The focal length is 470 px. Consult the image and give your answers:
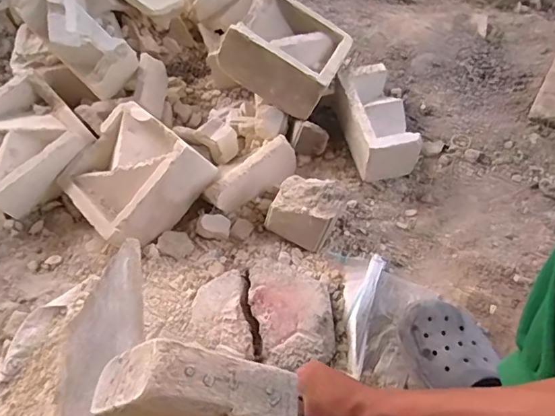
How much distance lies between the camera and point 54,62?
93.4cm

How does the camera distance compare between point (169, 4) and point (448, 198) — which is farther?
point (169, 4)

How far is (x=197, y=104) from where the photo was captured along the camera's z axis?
3.378 ft

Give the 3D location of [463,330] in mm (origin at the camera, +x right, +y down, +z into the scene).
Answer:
(260, 171, 646)

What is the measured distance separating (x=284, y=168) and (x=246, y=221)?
11.9cm

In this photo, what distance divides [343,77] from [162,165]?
0.372 meters

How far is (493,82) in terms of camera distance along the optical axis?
38.77 inches

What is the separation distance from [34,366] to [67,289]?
126 millimetres

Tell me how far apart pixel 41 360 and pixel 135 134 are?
15.17 inches

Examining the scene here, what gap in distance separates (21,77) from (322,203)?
23.93 inches

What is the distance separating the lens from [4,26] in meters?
1.197

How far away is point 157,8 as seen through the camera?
3.344 feet

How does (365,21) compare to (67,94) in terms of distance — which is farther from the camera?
(365,21)

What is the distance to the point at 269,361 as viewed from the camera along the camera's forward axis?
66.7cm

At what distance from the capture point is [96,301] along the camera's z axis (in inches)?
23.61

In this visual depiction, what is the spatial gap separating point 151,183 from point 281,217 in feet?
0.697

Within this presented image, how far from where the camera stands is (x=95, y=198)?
0.842 metres

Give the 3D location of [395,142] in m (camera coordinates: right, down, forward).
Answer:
(0.203, -0.113, 0.804)

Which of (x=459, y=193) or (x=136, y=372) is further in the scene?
(x=459, y=193)

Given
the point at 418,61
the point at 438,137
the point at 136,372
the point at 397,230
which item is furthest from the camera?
the point at 418,61

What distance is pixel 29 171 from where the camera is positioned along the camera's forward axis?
2.706 ft

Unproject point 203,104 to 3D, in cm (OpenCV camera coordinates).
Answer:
(-15.8, -22.2, 102.9)

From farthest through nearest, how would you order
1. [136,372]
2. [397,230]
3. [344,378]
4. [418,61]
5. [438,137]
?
[418,61] > [438,137] > [397,230] > [344,378] > [136,372]
